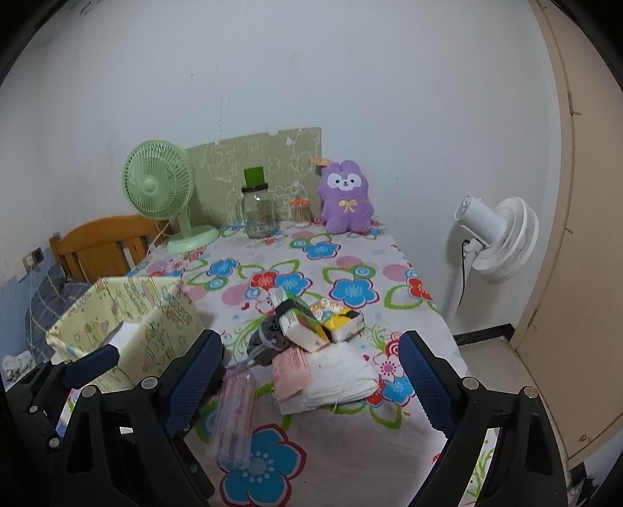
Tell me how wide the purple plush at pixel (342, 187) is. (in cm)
12.0
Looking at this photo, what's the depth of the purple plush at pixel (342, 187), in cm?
59.7
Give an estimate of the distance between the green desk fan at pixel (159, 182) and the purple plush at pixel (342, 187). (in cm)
46.8
